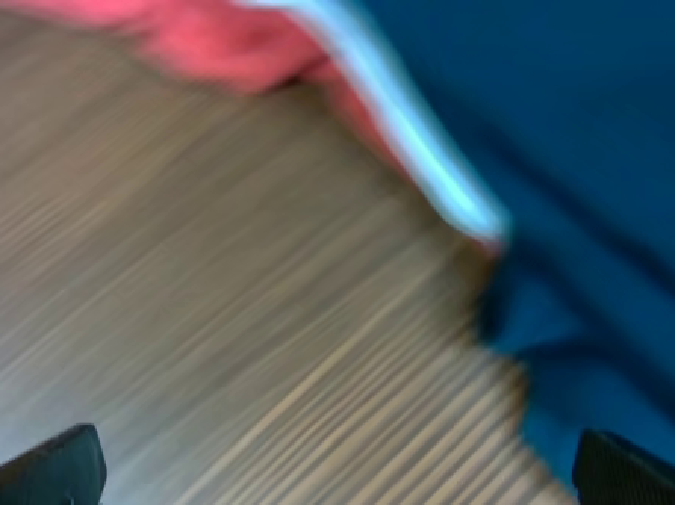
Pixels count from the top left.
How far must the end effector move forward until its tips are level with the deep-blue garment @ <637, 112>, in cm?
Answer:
Estimated 14.0 cm.
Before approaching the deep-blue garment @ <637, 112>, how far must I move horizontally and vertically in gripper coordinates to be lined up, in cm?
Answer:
Shift 11.9 cm to the right and 4.7 cm up.
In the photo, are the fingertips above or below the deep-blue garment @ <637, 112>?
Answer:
In the photo, the fingertips are below the deep-blue garment @ <637, 112>.
